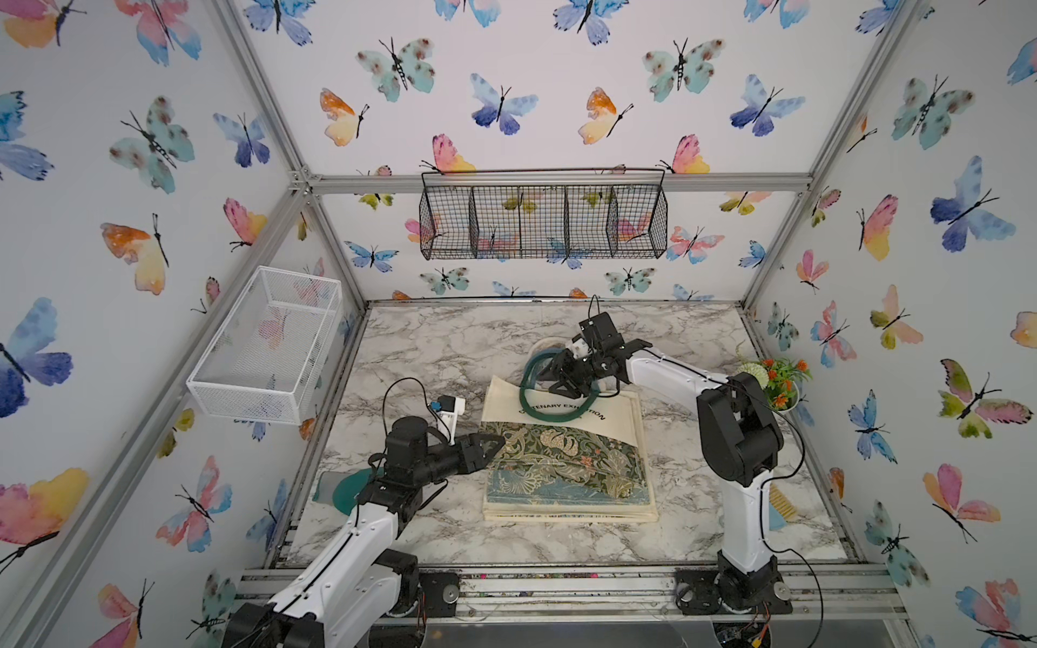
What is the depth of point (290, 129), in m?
0.88
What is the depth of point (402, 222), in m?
1.07
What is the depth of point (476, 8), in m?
0.73
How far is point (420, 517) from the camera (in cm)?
85.1
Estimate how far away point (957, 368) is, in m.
0.64
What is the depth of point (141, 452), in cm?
52.1
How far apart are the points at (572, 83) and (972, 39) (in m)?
0.72
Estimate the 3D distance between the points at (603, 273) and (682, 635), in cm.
87.9
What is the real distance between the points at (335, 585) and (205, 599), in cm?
42.7
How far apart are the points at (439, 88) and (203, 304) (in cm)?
60.4
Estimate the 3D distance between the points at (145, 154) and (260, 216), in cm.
23.0
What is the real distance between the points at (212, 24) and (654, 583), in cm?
128.1
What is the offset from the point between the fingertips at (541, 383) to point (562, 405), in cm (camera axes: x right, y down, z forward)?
4.8, 4.9, -1.4
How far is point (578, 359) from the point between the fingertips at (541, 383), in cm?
12.4
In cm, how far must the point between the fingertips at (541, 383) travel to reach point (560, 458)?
21.4
